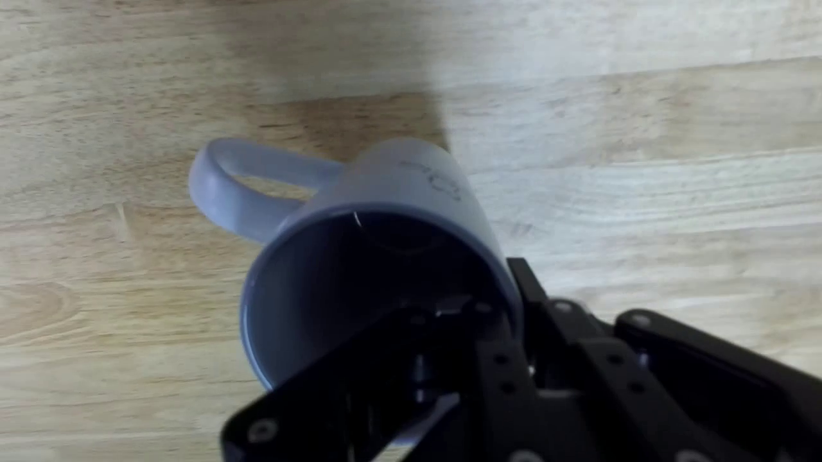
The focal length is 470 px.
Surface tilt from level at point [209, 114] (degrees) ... 0 deg
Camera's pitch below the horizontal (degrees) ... 64 deg
